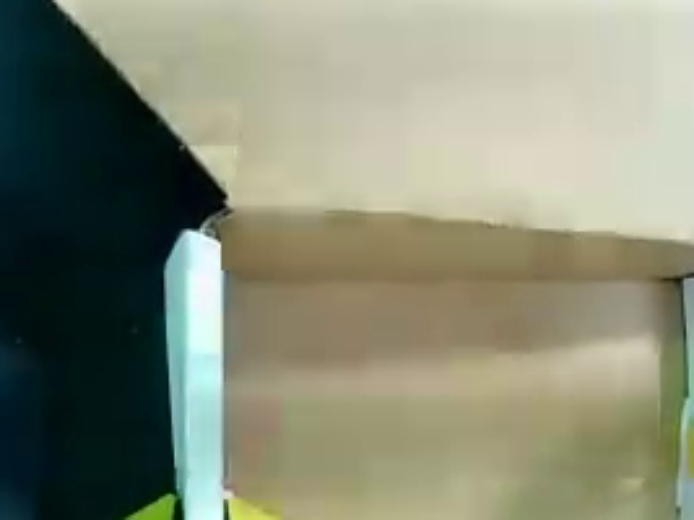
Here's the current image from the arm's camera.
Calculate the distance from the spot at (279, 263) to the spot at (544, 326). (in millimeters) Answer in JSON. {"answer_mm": 83}
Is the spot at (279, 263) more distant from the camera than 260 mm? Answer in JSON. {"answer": false}
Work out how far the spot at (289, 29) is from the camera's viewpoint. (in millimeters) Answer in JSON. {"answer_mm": 72}
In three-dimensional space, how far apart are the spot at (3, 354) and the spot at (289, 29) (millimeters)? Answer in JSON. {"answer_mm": 79}
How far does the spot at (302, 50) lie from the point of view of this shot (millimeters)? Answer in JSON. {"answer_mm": 73}
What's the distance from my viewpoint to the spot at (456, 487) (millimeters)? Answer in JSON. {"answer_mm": 128}
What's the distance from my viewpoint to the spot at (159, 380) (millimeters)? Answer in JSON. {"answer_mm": 102}
